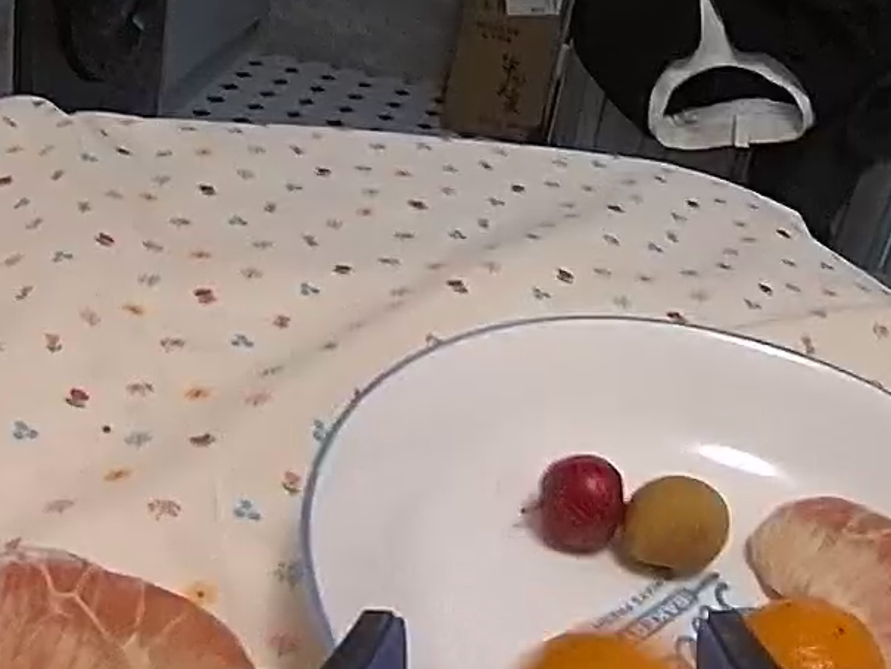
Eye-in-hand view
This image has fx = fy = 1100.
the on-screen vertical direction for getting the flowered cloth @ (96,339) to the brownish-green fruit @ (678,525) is down
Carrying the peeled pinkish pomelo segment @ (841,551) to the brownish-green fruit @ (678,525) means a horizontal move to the left in the frame.
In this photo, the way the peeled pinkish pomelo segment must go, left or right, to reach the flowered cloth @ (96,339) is left.
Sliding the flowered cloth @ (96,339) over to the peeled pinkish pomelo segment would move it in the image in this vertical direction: down.
